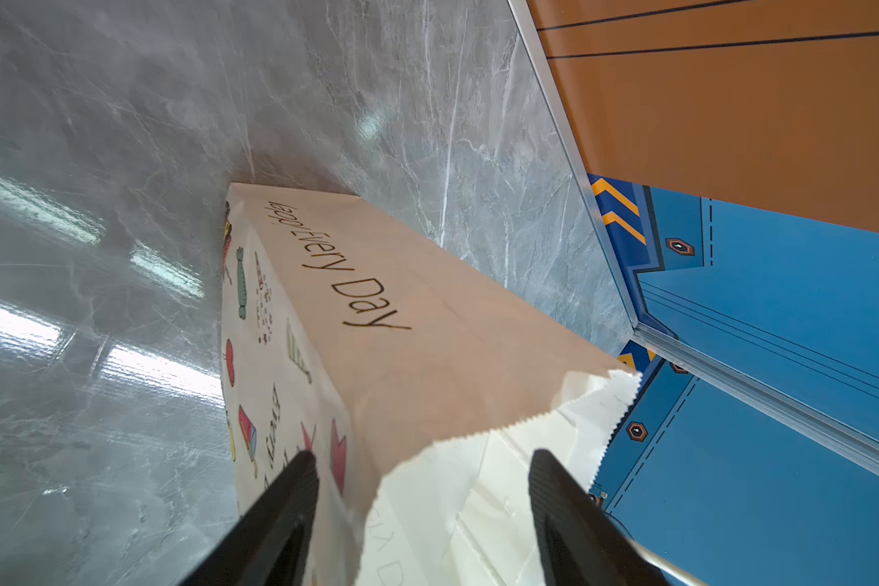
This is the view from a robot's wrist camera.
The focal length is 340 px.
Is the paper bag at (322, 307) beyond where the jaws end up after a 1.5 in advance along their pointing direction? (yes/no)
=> yes
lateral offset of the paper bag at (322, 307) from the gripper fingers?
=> left: 1.6 in
